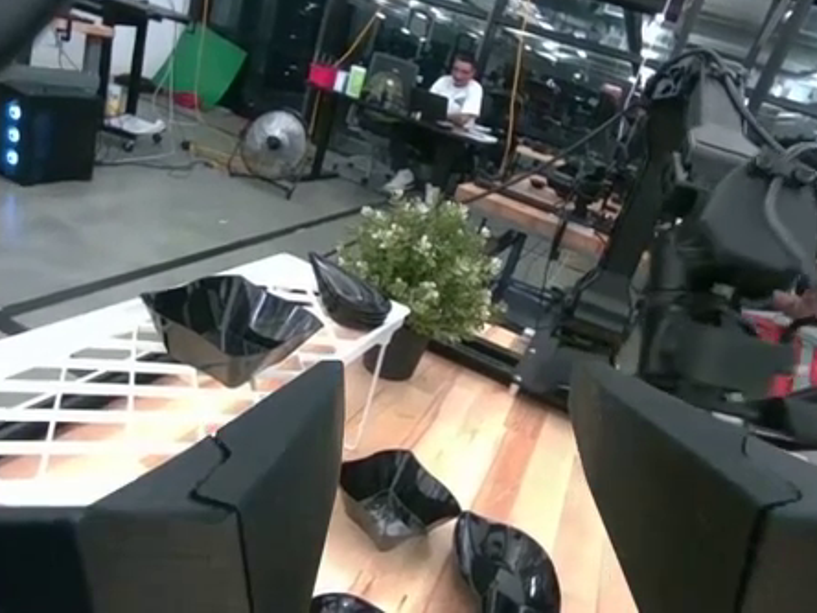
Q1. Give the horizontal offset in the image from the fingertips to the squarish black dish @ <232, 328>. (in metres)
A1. 0.12 m to the left

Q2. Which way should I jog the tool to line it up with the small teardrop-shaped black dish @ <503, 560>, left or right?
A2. right

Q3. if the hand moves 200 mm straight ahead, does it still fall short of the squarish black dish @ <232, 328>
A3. yep

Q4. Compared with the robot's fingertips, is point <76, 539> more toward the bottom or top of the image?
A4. bottom

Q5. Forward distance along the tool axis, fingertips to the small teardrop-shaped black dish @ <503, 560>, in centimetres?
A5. 26 cm

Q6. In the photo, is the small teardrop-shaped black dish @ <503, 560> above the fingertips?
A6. nope

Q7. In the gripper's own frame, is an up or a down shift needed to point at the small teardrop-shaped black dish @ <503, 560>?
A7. down

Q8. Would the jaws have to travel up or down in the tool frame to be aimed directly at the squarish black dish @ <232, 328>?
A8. down

